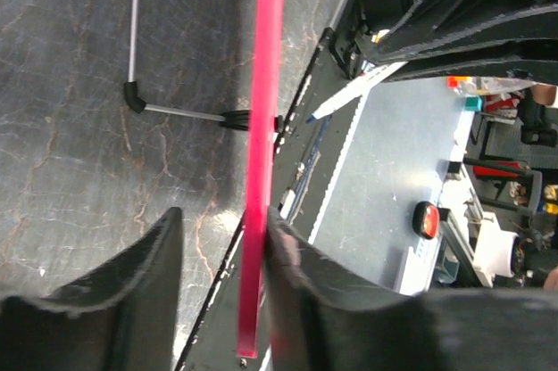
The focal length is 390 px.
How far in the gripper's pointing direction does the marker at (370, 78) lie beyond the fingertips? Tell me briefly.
11.6cm or so.

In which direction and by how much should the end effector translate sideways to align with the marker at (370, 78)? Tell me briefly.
Best guess: 9.4cm to the right.

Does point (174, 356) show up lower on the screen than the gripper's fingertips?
Yes.

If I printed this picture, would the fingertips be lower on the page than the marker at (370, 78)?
Yes.

